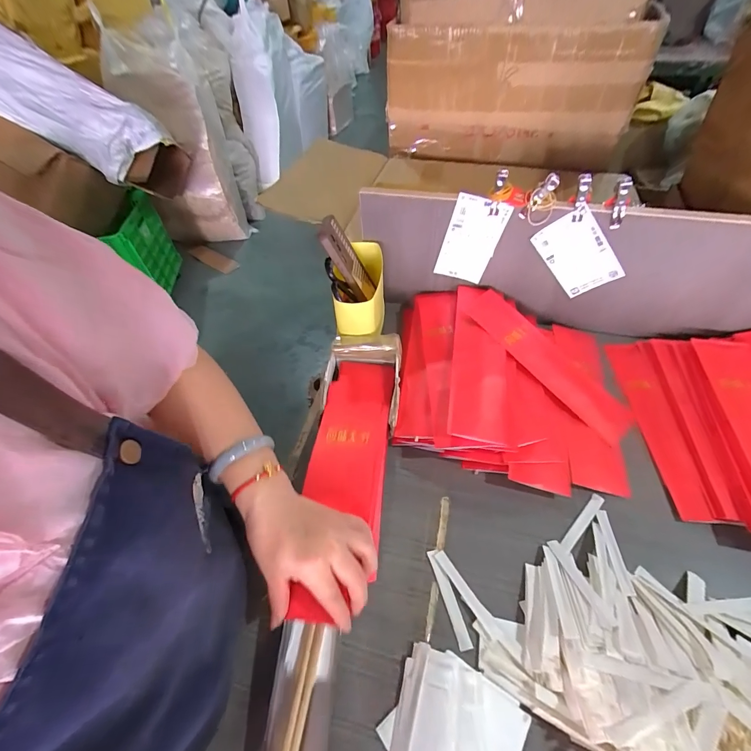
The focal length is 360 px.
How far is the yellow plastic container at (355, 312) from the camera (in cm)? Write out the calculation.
Endpoints: (357, 241), (357, 336)
Real size: about 14.7 cm
Size in pixels = 336 - 241 = 95 px
Depth = focal length * real size / size in pixels = 360 * 14.7 / 95 = 55.7 cm
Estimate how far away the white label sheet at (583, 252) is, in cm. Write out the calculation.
Endpoints: (557, 219), (594, 288)
Real size: about 11.2 cm
Size in pixels = sqrt((594 - 557)^2 + (288 - 219)^2) = 78 px
Depth = focal length * real size / size in pixels = 360 * 11.2 / 78 = 51.7 cm
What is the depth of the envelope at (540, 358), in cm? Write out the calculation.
Endpoints: (476, 296), (624, 433)
Real size: about 29.7 cm
Size in pixels = sqrt((624 - 476)^2 + (433 - 296)^2) = 202 px
Depth = focal length * real size / size in pixels = 360 * 29.7 / 202 = 52.9 cm
